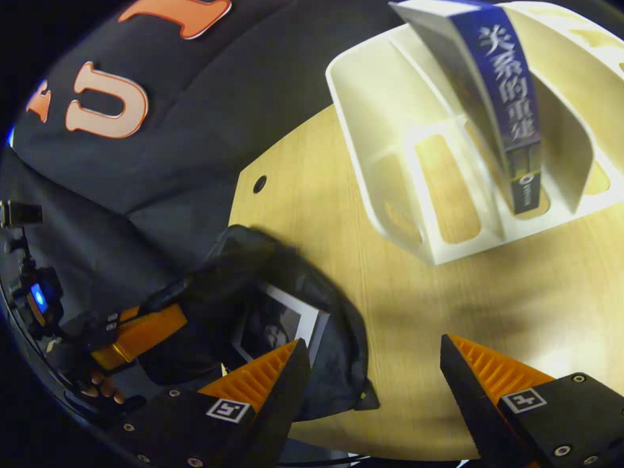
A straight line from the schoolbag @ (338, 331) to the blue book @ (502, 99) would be 29.6 cm long.
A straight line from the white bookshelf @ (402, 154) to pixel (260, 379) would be 33.5 cm long.
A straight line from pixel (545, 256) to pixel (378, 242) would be 20.6 cm long.
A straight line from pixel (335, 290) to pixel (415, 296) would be 11.3 cm long.
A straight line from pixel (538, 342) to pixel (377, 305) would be 19.5 cm long.
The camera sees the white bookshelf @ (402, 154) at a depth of 32.4 cm.
